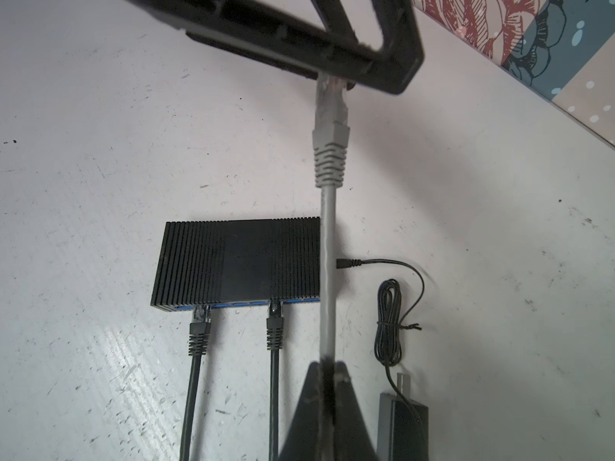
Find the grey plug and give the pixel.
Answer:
(329, 119)

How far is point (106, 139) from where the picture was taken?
0.30 m

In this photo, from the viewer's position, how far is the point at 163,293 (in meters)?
0.21

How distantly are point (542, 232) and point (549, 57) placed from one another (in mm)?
258

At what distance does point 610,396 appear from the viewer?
7.71 inches

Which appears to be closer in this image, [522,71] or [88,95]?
[88,95]

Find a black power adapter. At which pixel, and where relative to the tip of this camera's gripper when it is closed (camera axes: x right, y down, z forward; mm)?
[401,427], offset (54, 69, 69)

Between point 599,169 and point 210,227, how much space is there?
0.44 m

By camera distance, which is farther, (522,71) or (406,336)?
(522,71)

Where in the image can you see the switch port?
[240,304]

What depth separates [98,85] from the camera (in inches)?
12.99

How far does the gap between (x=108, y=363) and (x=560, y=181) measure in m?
0.47

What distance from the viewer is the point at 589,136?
0.981ft

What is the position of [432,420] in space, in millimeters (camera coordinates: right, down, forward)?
(97, 137, 194)

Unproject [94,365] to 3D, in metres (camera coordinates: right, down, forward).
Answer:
(-0.163, 0.097, 0.215)

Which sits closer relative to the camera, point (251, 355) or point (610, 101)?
point (251, 355)

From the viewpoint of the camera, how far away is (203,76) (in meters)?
0.34

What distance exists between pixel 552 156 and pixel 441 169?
0.15 m

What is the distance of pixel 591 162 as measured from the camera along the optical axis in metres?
0.28

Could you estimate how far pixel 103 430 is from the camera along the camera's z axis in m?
0.20
